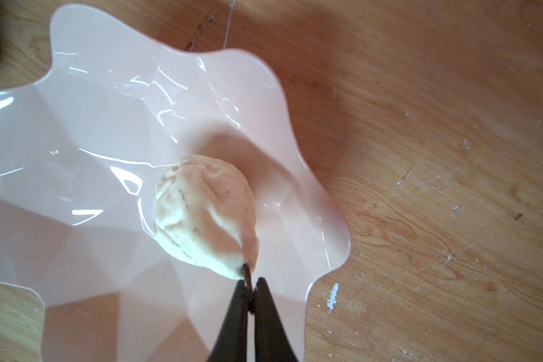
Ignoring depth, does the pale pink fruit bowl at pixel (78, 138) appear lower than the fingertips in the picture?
No
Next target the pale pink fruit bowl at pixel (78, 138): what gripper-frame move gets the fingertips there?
Left 13.0 cm; up 3.7 cm; forward 9.2 cm
